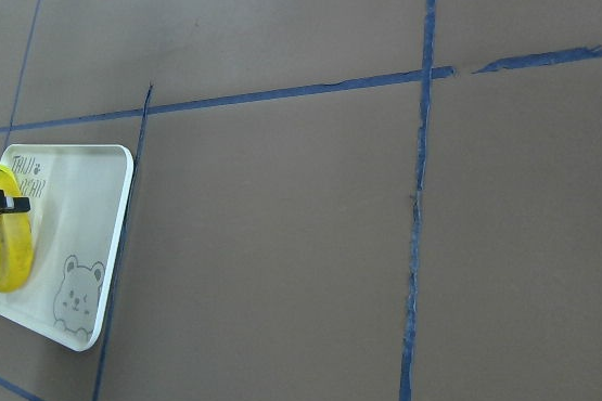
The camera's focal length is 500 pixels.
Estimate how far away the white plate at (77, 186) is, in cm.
71.8
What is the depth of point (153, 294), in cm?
58.6
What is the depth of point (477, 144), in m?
0.401
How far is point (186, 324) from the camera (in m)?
0.545
